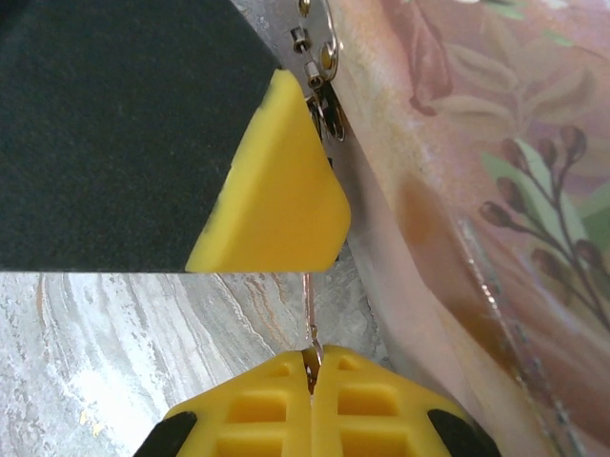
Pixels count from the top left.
Query: Relative to the camera, is pixel <141, 438> farther off than pixel <199, 109>? (yes/no)
Result: yes
Query: What's the depth to pixel <393, 429>?
Result: Close to 5.9 centimeters.
Query: How far back from the lens is pixel <96, 238>?
Result: The camera is 4.4 centimeters from pixel <96, 238>.
Query: distance camera pixel <57, 349>
Result: I'd say 15.4 centimeters.
Query: So how far away from us is pixel <191, 232> in this picture?
Result: Around 5.0 centimeters.
